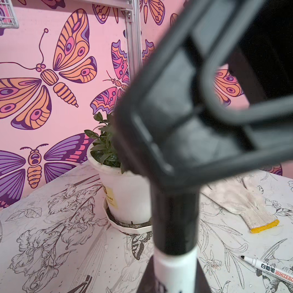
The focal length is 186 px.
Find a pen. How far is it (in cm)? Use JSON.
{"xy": [174, 274], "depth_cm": 6.1}
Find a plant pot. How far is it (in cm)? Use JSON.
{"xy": [128, 200], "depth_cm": 34.5}
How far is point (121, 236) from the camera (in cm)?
36.5
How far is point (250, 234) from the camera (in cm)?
37.5
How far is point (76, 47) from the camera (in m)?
0.485
